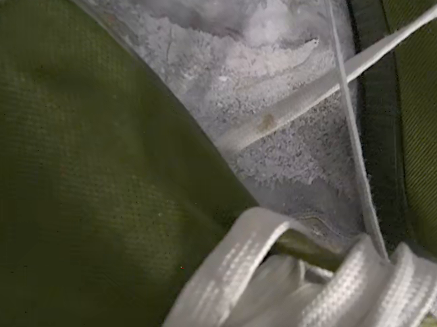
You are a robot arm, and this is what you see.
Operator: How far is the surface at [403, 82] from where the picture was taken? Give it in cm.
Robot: 17.2 centimeters
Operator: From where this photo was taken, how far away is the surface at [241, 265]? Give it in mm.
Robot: 96 millimeters
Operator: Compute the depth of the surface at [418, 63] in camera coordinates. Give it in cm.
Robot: 16.6 centimeters
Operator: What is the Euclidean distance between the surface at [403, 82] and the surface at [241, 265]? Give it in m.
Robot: 0.114 meters
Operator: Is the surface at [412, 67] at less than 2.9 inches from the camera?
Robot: no
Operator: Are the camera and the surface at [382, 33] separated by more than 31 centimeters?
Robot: no
